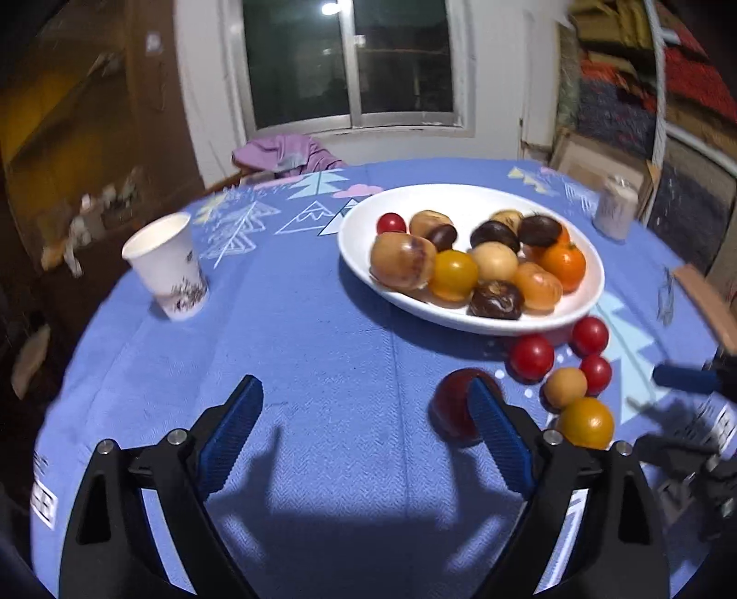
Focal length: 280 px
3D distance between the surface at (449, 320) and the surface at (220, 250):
11.5 in.
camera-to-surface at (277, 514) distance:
4.4 in.
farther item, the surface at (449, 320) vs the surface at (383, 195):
The surface at (383, 195).
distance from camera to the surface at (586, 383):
5.2 in.
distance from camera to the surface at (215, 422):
3.0 in.
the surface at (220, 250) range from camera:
12.7 in.
